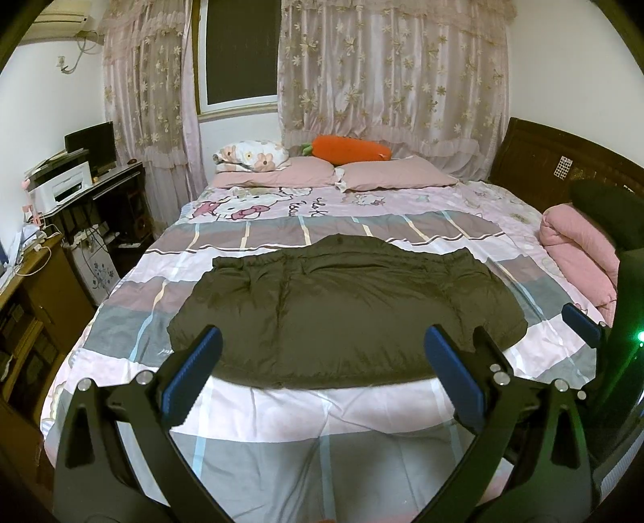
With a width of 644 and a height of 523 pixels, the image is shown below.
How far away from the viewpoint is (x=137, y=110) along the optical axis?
1140 mm

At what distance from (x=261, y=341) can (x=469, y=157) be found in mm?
1826

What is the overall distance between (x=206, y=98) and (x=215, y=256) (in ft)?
4.58

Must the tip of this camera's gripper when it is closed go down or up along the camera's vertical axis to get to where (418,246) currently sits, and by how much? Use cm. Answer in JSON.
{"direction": "up", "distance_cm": 6.8}

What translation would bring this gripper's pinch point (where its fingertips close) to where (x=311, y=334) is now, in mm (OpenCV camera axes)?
(-14, 75, 208)

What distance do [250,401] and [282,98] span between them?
1542 mm

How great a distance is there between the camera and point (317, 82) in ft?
4.10

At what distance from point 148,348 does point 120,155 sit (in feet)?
6.08

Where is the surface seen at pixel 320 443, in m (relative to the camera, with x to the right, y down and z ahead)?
(-0.002, 0.275, 0.288)

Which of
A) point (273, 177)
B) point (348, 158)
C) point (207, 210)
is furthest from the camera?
point (348, 158)

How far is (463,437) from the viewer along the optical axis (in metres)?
0.27

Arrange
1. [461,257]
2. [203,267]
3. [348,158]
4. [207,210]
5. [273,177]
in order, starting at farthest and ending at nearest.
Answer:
[348,158], [273,177], [207,210], [203,267], [461,257]

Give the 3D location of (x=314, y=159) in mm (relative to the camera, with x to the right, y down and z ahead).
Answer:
(-44, -562, 1371)

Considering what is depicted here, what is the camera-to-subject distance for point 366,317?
0.35m

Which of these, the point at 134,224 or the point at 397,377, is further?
the point at 134,224

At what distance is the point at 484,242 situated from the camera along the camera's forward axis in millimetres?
759

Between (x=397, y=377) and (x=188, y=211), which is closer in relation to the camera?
(x=397, y=377)

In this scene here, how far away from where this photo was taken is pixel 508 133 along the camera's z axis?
133.5 centimetres

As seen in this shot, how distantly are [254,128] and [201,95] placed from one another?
0.51 metres

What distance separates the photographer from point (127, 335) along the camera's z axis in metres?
0.42

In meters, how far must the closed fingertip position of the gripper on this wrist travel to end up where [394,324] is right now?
0.25

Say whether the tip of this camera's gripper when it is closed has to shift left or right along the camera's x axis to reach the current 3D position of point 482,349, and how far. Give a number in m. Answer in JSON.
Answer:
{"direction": "right", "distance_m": 0.103}

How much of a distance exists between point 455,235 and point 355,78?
45.00 inches

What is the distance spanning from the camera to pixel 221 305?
34.8 centimetres

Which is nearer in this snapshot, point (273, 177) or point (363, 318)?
point (363, 318)

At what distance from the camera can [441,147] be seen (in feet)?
4.80

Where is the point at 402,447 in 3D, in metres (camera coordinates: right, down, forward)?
(0.119, 0.286, 0.273)
